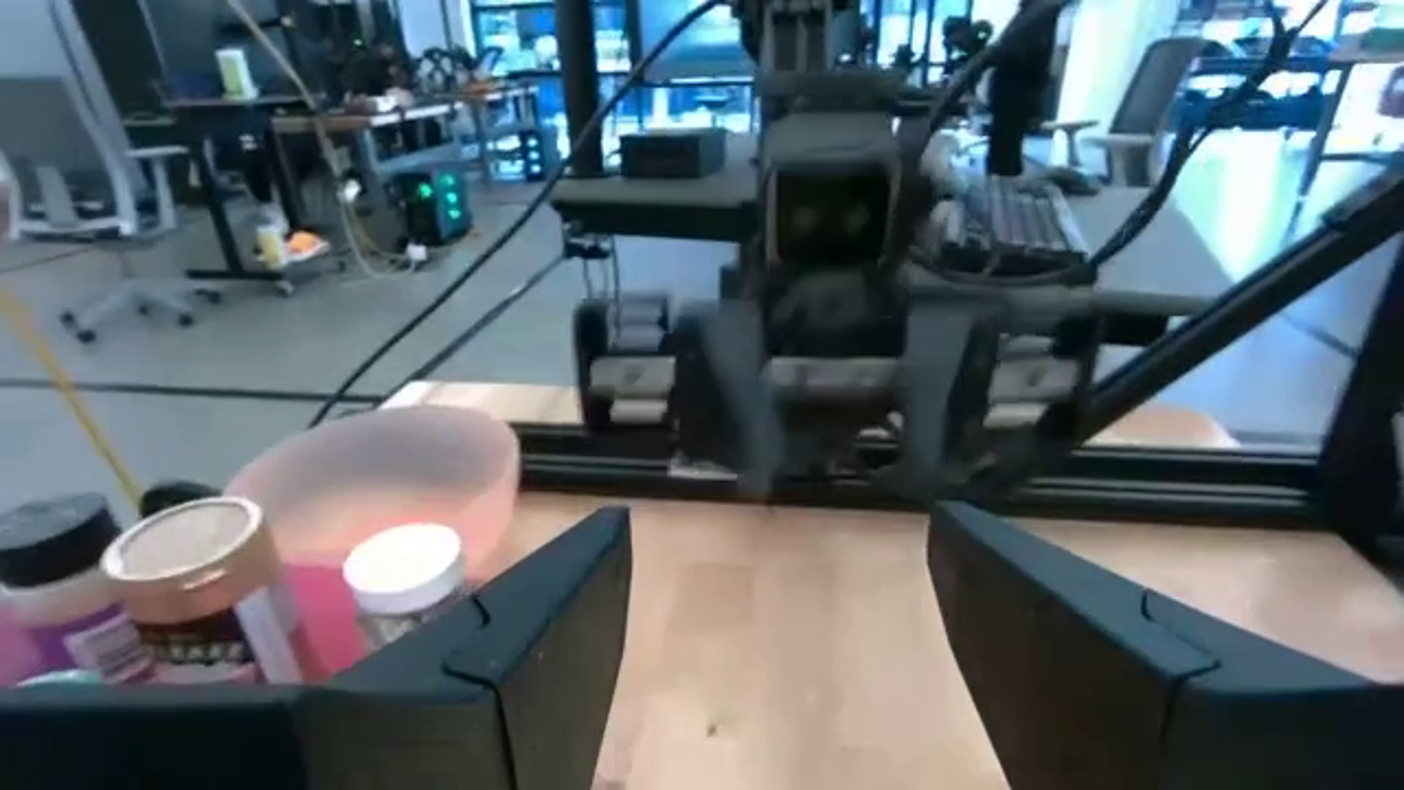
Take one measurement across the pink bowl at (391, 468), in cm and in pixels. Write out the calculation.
Real span ~ 17.1 cm
Opposite edges: (239, 473), (514, 497)
Apparent span = sqrt((514 - 239)**2 + (497 - 473)**2) = 276 px
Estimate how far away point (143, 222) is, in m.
3.23
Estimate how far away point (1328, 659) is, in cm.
36.5
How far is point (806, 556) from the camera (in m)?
0.45
